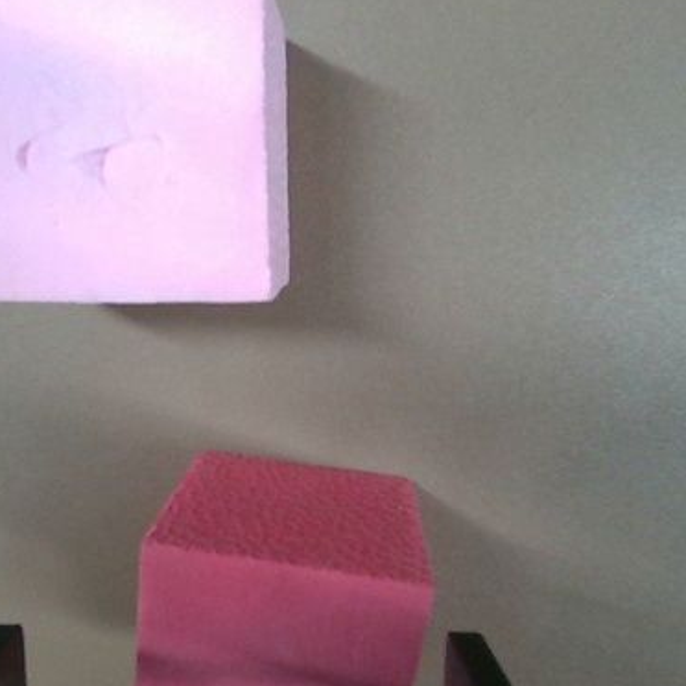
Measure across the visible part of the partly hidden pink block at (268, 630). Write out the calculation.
Actual size ~ 5.7 cm
Opposite edges: (139, 608), (417, 657)
Apparent size = sqrt((417 - 139)**2 + (657 - 608)**2) = 282 px
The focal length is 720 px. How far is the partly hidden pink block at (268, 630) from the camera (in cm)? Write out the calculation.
Distance = focal length * actual size / apparent size = 720 * 5.7 / 282 = 14.6 cm
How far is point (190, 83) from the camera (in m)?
0.124
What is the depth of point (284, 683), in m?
0.147
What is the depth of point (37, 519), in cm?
21.1
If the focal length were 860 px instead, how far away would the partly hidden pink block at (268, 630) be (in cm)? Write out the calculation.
Distance = focal length * actual size / apparent size = 860 * 5.7 / 282 = 17.4 cm
